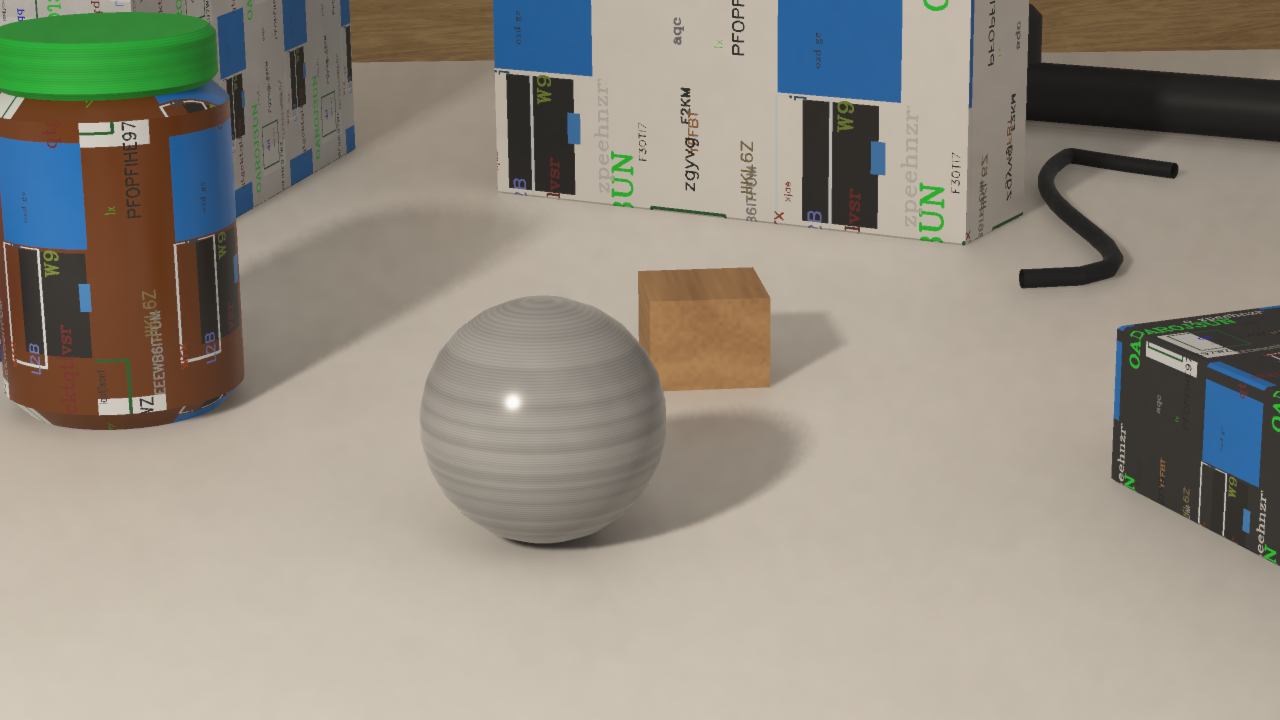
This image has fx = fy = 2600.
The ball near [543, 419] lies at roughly 57.8 cm from the camera.
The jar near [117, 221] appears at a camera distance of 68.0 cm.
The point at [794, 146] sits 92.0 cm from the camera.
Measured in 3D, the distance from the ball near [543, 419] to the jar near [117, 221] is 16.1 cm.
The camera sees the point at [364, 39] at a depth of 387.9 cm.
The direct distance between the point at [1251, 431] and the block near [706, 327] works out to 18.2 cm.
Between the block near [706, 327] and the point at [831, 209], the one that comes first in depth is the block near [706, 327].
